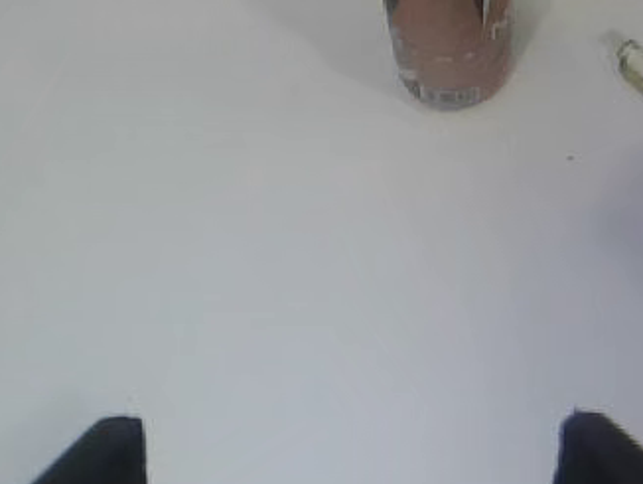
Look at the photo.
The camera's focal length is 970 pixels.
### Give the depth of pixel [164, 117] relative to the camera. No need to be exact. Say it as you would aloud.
Twenty inches.

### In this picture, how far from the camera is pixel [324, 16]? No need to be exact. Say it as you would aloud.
Twenty-one inches.

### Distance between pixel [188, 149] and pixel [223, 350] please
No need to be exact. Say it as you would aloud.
Four inches.

